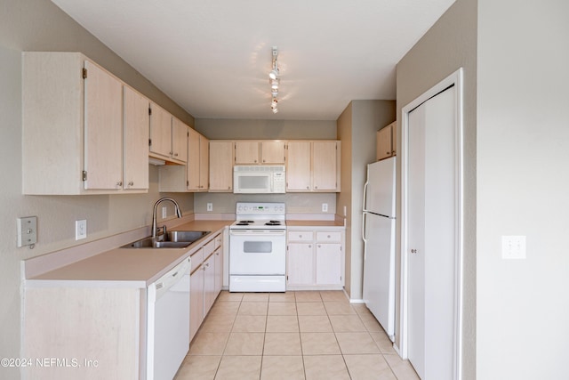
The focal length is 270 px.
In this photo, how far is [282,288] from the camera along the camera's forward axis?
12.1 feet

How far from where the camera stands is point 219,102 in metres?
3.53

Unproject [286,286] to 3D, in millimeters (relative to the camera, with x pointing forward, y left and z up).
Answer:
(3752, -31, -1333)

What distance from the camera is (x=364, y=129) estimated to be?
339 cm

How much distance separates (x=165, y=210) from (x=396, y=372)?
9.24 feet

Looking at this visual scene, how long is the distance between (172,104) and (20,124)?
2164mm

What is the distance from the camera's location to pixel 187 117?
401cm

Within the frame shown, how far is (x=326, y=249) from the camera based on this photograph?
148 inches

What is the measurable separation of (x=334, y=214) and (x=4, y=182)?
147 inches

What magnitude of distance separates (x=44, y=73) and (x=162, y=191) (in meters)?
1.88

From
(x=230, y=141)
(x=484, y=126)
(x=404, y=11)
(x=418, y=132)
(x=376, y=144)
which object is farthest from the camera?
(x=230, y=141)

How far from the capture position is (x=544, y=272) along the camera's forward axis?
54.7 inches

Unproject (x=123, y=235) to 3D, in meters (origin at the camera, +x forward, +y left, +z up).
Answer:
(2.36, 1.41, -0.40)

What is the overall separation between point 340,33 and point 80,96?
1702mm

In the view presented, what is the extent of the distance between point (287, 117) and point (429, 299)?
314 cm

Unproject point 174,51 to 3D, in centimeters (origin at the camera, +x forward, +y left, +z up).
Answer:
(220, 89, 113)

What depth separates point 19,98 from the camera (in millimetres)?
1424

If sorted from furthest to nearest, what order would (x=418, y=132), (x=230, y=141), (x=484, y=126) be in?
(x=230, y=141)
(x=418, y=132)
(x=484, y=126)

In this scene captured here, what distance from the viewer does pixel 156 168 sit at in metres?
3.16

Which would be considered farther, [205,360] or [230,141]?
[230,141]

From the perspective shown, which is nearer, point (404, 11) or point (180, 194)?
point (404, 11)

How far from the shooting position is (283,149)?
161 inches

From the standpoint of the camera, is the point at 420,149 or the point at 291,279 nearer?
the point at 420,149
